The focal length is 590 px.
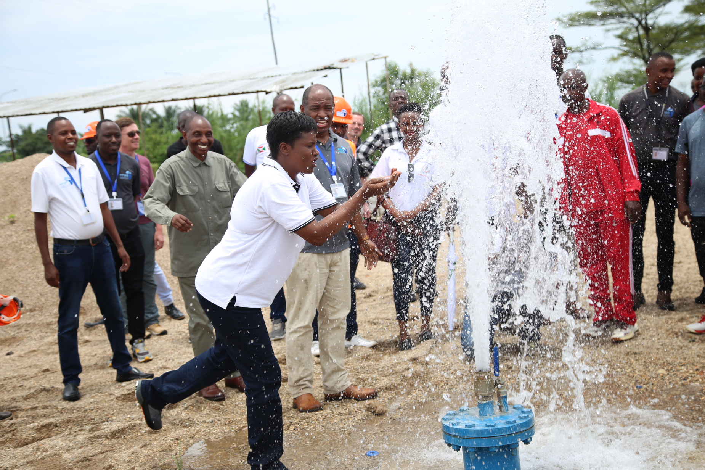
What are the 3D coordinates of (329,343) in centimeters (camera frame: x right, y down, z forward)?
(-17, 78, 425)

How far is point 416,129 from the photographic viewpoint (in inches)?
206

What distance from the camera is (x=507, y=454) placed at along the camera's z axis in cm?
257

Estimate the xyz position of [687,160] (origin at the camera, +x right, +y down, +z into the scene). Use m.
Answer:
(3.08, -0.68, 5.39)

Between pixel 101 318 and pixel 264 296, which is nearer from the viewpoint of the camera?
pixel 264 296

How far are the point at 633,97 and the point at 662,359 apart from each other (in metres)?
2.76

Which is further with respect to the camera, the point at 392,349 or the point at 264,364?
the point at 392,349

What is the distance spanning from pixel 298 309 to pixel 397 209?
1.61 meters

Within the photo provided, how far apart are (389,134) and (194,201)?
8.93ft

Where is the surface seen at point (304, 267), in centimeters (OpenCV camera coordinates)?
(-34, 23, 407)

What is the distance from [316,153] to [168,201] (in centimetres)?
182

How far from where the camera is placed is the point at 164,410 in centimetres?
441

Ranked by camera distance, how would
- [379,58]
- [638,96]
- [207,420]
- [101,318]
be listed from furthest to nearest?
[379,58] > [101,318] > [638,96] > [207,420]

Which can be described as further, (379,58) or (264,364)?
(379,58)

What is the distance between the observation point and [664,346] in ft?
15.8

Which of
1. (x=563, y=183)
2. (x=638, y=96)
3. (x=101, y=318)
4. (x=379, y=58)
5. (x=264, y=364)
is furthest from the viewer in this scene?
(x=379, y=58)

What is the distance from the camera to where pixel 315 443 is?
3.70 meters

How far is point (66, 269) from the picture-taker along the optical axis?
4.80 metres

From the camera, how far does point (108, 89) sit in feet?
59.3

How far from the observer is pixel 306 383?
13.7ft

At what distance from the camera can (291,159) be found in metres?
3.17

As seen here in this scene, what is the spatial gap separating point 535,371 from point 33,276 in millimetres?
8419

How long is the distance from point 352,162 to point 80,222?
2298mm
